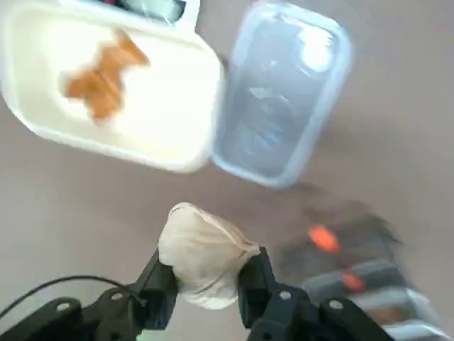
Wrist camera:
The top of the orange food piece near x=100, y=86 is 5.7 cm above the work surface.
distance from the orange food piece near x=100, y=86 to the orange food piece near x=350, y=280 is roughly 38.8 cm
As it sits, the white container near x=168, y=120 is 9.5 cm tall.
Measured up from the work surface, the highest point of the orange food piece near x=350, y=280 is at 3.3 cm.
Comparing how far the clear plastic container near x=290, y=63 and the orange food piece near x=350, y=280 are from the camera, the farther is the orange food piece.
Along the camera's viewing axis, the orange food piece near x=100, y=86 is 28.4 cm out.
